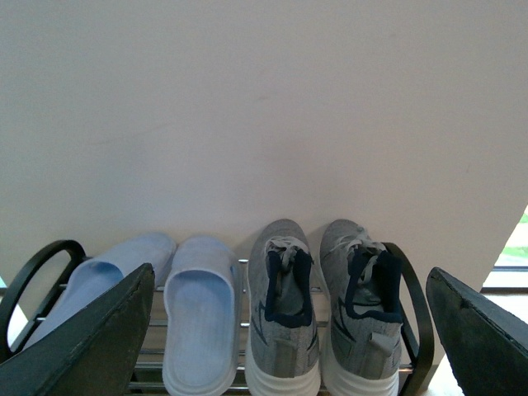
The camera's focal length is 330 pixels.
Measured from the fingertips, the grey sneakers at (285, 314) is 24.1 cm away.
